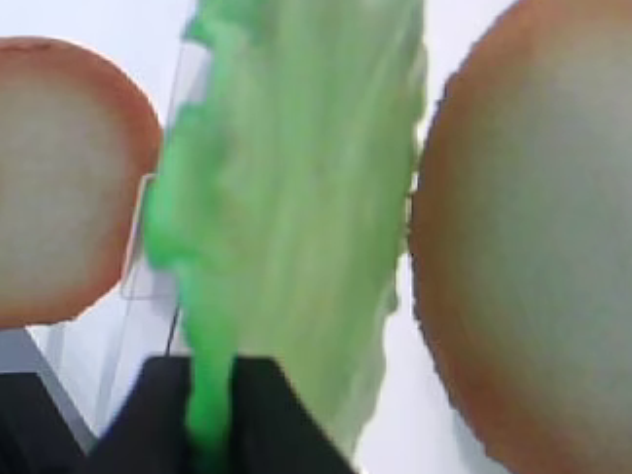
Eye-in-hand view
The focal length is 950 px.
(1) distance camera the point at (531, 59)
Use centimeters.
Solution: 17.3 cm.
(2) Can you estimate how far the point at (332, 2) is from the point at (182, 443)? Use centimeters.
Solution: 6.6 cm.
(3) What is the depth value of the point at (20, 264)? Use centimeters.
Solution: 28.1 cm.
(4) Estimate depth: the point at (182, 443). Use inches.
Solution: 3.8 in.
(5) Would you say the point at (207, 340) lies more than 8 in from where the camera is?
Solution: No.
